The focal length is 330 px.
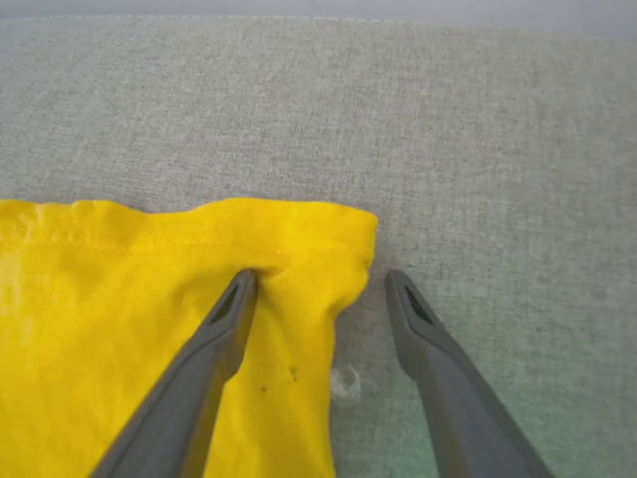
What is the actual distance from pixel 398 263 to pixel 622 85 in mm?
112

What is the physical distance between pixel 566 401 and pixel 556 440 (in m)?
0.012

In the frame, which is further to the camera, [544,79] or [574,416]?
[544,79]

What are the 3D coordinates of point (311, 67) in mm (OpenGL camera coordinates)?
(-3, 72, -136)

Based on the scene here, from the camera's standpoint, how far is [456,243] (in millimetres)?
113

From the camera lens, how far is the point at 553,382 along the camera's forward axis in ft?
0.320

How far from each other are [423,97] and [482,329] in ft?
0.294

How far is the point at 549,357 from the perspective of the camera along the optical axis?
10.1 cm

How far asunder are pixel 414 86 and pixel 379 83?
0.046 feet

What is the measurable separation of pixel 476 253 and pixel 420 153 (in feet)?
0.137

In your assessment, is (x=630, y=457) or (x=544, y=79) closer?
(x=630, y=457)

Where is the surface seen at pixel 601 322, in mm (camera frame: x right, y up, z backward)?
(90, -27, -100)

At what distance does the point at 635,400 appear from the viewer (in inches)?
3.63

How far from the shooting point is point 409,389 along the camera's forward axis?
101 mm

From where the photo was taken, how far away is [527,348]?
10.3 centimetres

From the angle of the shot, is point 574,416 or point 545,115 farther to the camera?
point 545,115

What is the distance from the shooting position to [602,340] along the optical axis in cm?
9.9

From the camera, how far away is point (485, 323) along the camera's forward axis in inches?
4.19

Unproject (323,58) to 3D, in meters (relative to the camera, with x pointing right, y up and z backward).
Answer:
(0.002, 0.077, -0.138)

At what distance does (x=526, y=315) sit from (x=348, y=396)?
6.4cm

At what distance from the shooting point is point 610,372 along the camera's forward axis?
0.314ft
